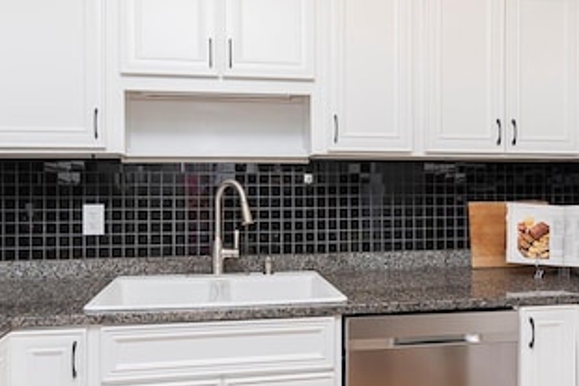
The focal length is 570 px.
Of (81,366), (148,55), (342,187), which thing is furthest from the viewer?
(342,187)

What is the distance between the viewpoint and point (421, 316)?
192cm

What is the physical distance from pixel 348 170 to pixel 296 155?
266 millimetres

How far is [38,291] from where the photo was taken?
6.83ft

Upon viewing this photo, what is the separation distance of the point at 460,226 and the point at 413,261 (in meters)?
0.28

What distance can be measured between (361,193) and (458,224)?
0.50 metres

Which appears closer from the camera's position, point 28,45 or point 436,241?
point 28,45

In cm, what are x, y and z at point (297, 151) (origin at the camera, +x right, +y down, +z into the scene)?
(4, -18, 248)

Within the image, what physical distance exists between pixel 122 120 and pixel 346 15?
0.97 meters

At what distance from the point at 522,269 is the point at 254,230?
1223 mm

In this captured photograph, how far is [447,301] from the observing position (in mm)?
1939

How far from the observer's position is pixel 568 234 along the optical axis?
7.65ft

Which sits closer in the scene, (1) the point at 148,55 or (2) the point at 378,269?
(1) the point at 148,55

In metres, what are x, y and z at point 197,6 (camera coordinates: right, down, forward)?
(-0.35, -0.71, 2.12)

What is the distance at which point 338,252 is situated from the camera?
2554mm

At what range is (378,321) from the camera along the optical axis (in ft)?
6.22

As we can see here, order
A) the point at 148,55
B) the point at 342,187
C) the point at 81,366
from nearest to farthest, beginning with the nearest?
the point at 81,366 < the point at 148,55 < the point at 342,187

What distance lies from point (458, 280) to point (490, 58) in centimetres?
94

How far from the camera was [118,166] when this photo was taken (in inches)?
93.6

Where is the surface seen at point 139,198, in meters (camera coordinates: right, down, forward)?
(-0.63, 0.02, 2.39)

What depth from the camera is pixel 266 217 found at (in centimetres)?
249

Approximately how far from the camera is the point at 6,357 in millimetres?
1717
